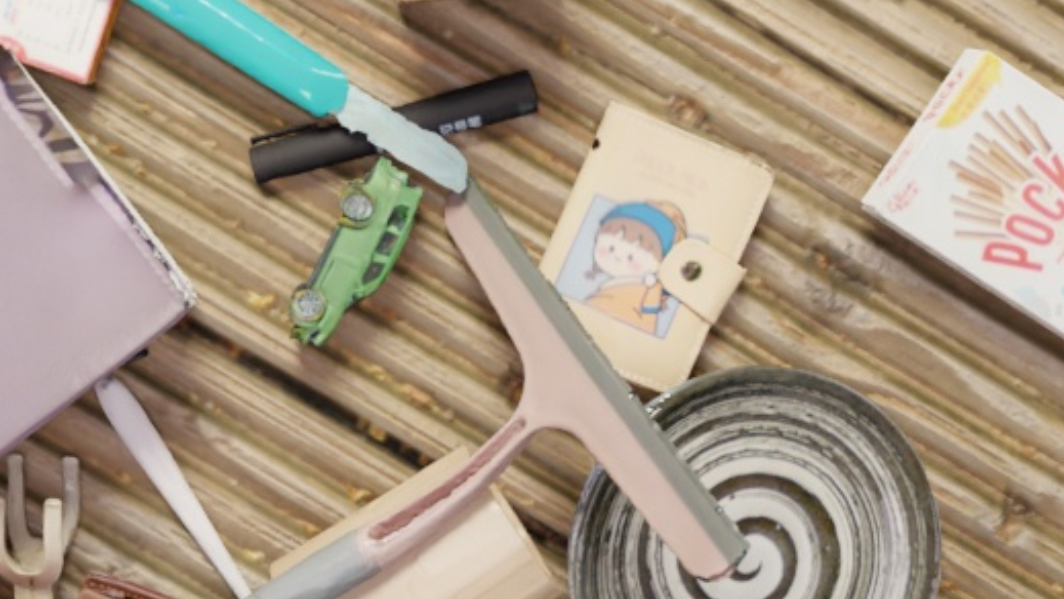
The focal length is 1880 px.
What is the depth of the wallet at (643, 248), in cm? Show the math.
Endpoints: (725, 145), (624, 380)
Real span ≈ 11.5 cm
Span in the image = √((725 − 624)² + (380 − 145)²) = 256 px
Depth = focal length × real span / span in the image = 1880 × 11.5 / 256 = 84.5 cm
